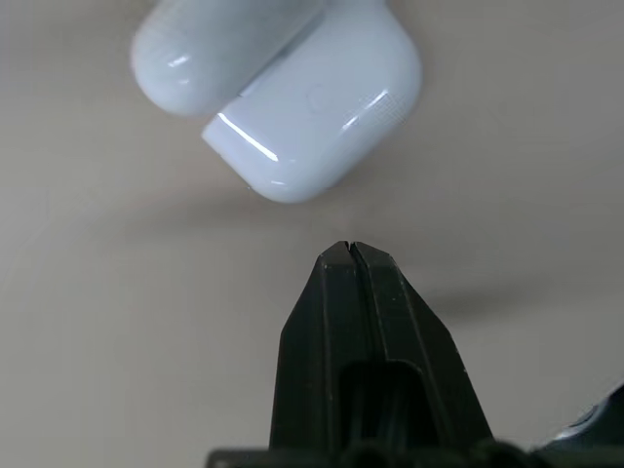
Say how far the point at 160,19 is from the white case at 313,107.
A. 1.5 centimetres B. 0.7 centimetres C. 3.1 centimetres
C. 3.1 centimetres
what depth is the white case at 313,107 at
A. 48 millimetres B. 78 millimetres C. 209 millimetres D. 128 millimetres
B. 78 millimetres
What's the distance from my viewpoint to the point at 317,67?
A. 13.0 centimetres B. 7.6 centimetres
B. 7.6 centimetres
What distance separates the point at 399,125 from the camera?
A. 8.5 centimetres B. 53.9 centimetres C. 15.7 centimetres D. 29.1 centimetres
A. 8.5 centimetres
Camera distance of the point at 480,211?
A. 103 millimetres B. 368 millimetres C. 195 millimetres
A. 103 millimetres
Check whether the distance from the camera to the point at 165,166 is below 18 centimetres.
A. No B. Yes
B. Yes
